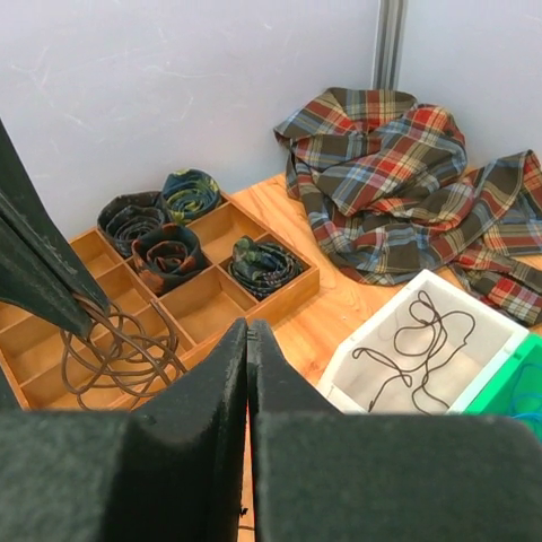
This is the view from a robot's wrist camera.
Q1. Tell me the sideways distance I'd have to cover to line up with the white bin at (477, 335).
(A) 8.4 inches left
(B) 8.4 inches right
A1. (B)

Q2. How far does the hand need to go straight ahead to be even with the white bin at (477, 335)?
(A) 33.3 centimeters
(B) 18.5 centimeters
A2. (B)

